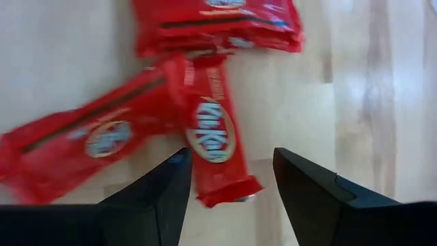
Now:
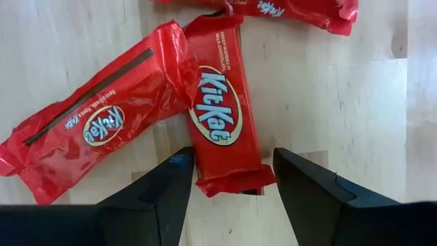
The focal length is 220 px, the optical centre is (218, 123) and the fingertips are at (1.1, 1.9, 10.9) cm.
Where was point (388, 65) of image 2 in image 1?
[320, 88]
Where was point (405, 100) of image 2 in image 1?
[334, 115]
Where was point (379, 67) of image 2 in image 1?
[315, 90]
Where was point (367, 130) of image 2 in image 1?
[307, 140]
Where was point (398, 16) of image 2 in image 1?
[325, 51]
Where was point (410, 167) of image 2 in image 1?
[339, 169]
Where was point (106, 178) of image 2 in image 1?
[88, 191]
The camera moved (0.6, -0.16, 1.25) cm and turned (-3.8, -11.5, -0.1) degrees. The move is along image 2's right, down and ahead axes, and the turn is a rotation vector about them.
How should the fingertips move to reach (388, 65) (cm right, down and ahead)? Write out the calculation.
In image 1: (320, 88)
Lens distortion: small
With the camera's turn undone = (320, 88) rotated by (3.8, 11.5, 0.1) degrees = (382, 68)
Shift in x = 382 - 388 = -6 px, too small to triangulate
Depth ~ 9.9 cm
Right of the camera = (x - centre x) * depth / focal length = (388 - 218) * 9.9 / 220 = 7.7 cm
Down from the camera = (y - centre y) * depth / focal length = (65 - 123) * 9.9 / 220 = -2.6 cm
From the fingertips = (right, down, depth) - fingertips = (7.7, -2.6, 9.9) - (1.1, 1.9, 10.9) = (6.6, -4.5, -1.0) cm
Would the fingertips close on that exact spot? no
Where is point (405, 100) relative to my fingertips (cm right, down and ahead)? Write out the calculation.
In image 1: (334, 115)
Lens distortion: small
With the camera's turn undone = (334, 115) rotated by (3.8, 11.5, 0.1) degrees = (399, 98)
Shift in x = 399 - 405 = -6 px, too small to triangulate
Depth ~ 10.3 cm
Right of the camera = (x - centre x) * depth / focal length = (405 - 218) * 10.3 / 220 = 8.8 cm
Down from the camera = (y - centre y) * depth / focal length = (100 - 123) * 10.3 / 220 = -1.1 cm
From the fingertips = (right, down, depth) - fingertips = (8.8, -1.1, 10.3) - (1.1, 1.9, 10.9) = (7.7, -3.0, -0.6) cm
Would the fingertips close on that exact spot? no
